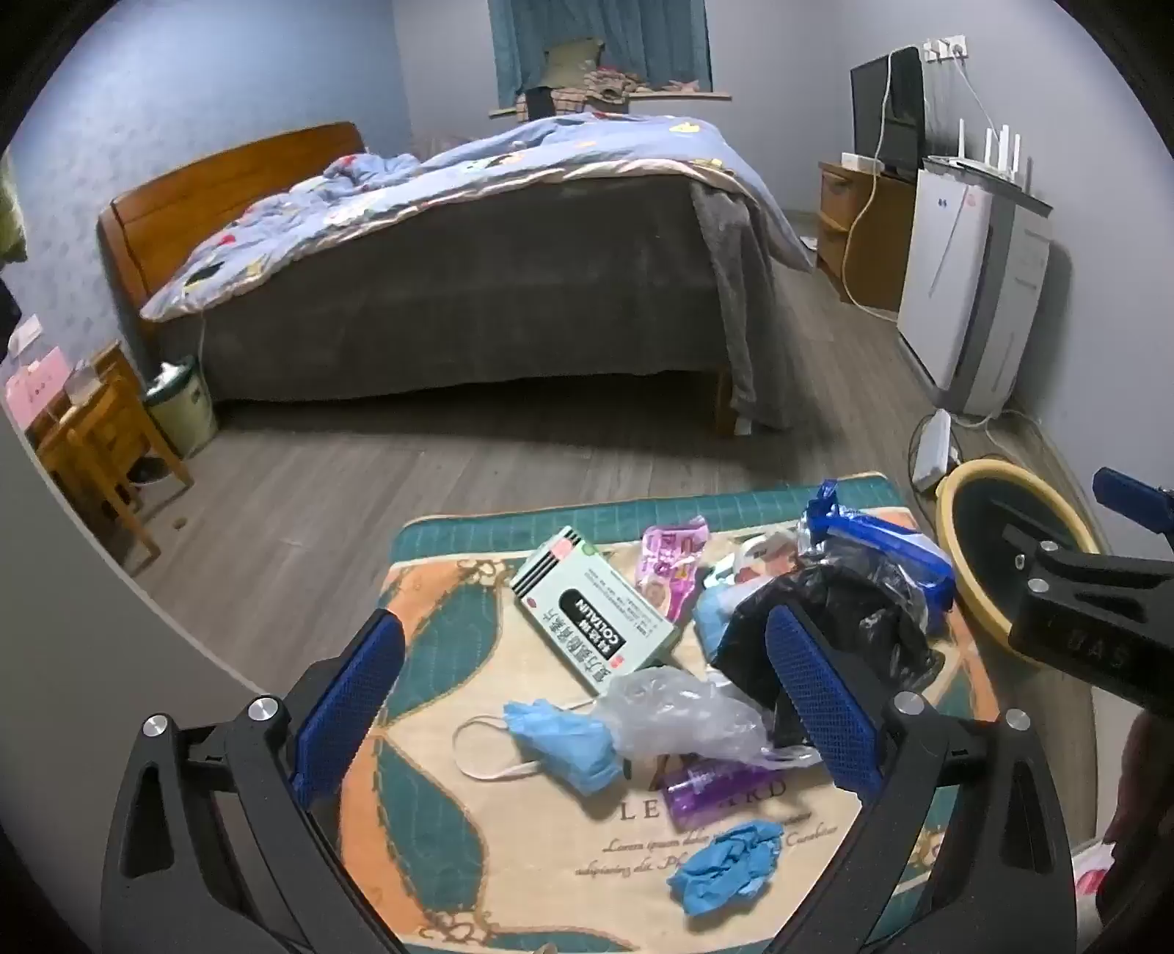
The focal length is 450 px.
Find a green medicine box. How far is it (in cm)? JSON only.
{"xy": [595, 613], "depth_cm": 31.9}
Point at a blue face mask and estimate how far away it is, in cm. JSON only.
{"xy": [566, 742], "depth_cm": 24.1}
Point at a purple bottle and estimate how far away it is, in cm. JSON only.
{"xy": [709, 789], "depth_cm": 22.2}
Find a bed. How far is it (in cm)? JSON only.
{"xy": [456, 279], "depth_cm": 75.5}
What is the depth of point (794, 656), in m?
0.094
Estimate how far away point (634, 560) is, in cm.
37.9
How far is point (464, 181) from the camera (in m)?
0.670
